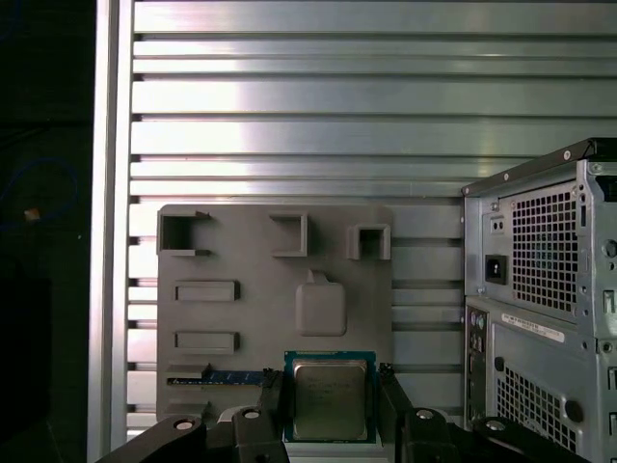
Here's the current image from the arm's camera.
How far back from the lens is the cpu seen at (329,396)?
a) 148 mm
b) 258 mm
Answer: a
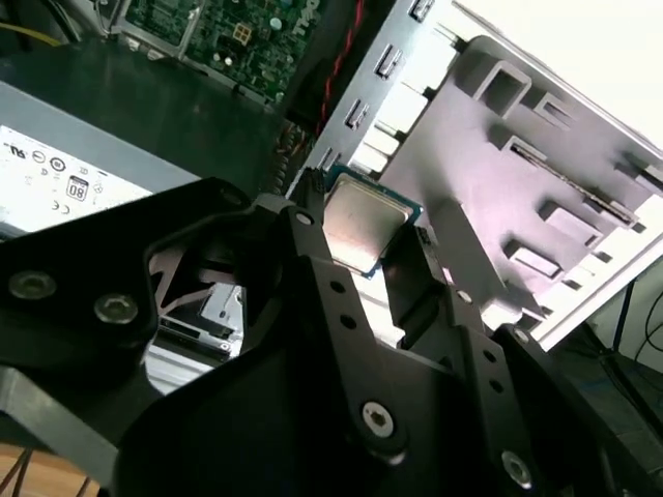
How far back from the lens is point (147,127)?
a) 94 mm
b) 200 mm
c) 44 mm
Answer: b
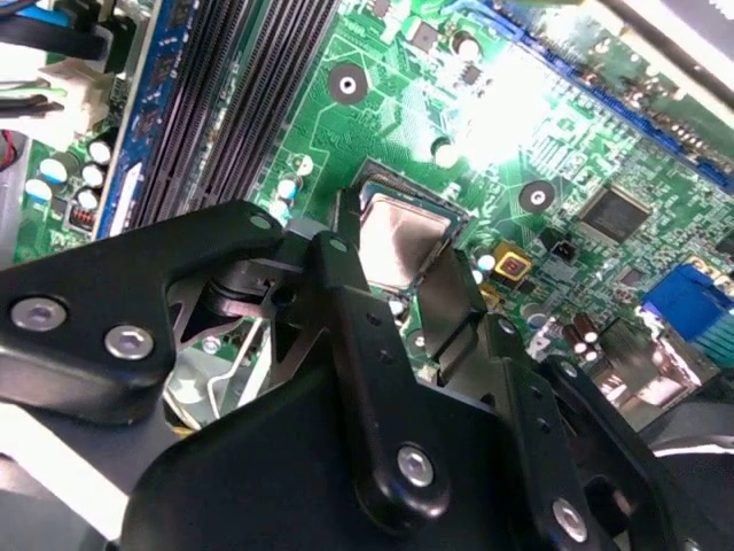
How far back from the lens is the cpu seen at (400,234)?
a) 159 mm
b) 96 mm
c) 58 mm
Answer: a
